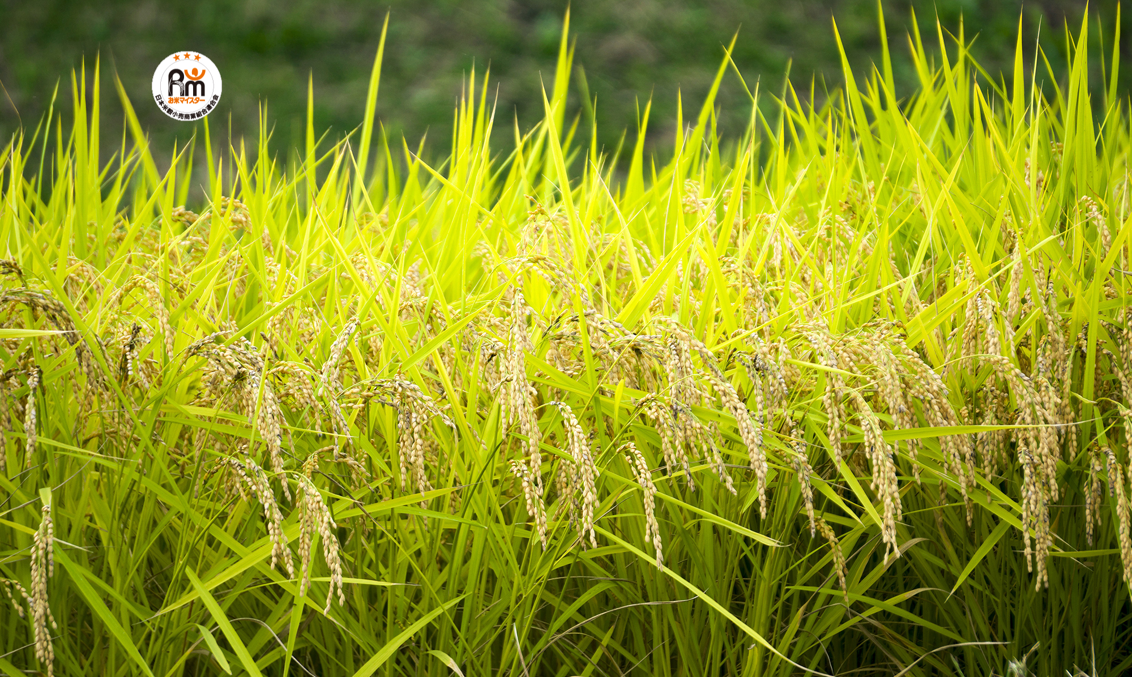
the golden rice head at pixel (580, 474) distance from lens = 89 cm.
